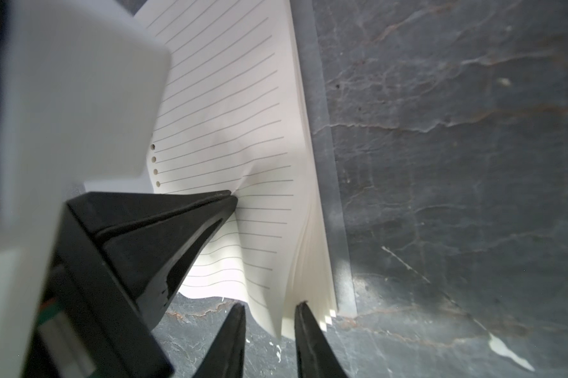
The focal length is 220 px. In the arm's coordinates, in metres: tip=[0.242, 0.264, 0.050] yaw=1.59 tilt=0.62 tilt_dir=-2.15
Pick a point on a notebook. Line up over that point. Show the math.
Notebook: at (232, 135)
Where the gripper would land: (298, 281)
Offset right in the image ≈ -0.047 m
Offset up in the image ≈ 0.077 m
Image right, in the arm's axes = (cos(yaw), sin(yaw)) = (cos(1.59), sin(1.59)) = (-0.019, 1.000)
Image up, in the arm's axes = (-sin(yaw), cos(yaw)) = (-1.000, -0.019)
Move = offset right × image right + offset up × image up = -0.047 × (-0.019, 1.000) + 0.077 × (-1.000, -0.019) = (-0.076, -0.048) m
Target = tip + move = (0.242, 0.264) + (-0.076, -0.048) = (0.166, 0.216) m
Distance to move = √((-0.076)² + (-0.048)²) = 0.090 m
Lined up before moving (within 0.02 m)? 0.090 ≥ 0.02, so no
